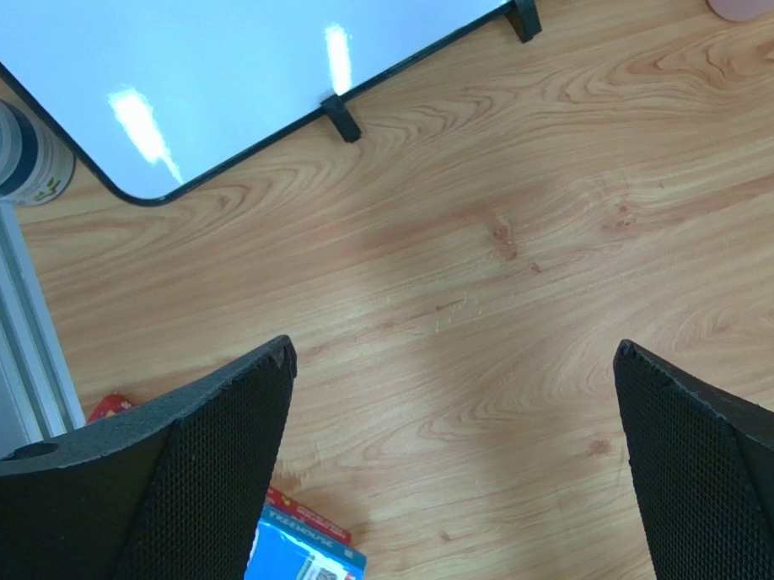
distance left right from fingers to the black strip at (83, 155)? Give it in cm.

Left by 22.3cm.

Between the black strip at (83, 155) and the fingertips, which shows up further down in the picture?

The fingertips.

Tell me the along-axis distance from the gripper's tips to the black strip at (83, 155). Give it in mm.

182mm.

